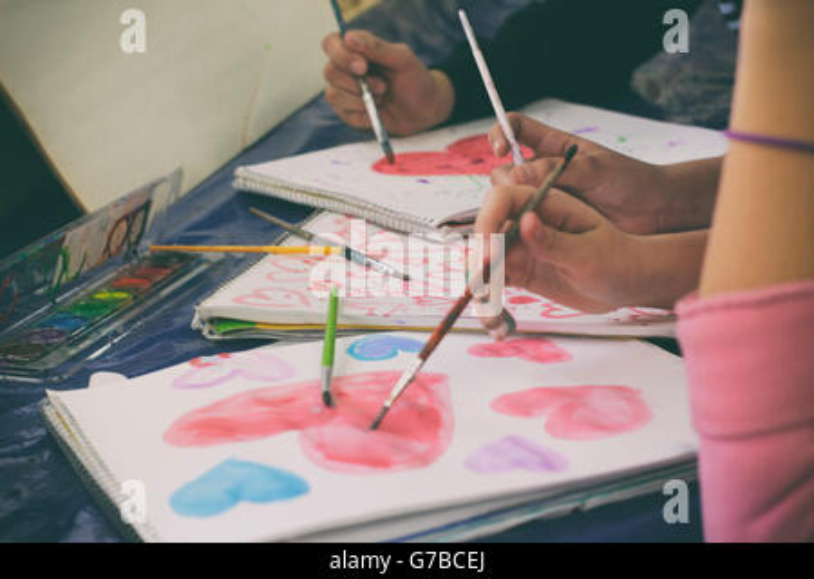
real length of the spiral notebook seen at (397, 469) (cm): 27.7
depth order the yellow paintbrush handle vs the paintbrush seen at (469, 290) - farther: yellow paintbrush handle
